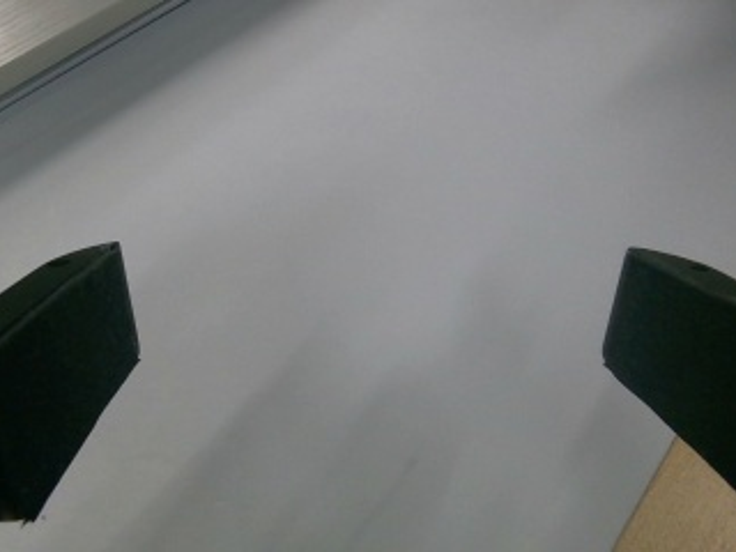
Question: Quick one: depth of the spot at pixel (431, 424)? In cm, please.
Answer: 13.0 cm.

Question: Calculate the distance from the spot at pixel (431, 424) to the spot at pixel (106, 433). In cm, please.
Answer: 8.5 cm.

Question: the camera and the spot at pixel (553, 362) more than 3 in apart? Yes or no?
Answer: Yes.

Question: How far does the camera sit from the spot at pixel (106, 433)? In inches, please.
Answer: 5.0 in.

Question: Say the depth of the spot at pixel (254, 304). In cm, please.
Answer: 14.7 cm.

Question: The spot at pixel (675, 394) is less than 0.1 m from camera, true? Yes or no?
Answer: Yes.

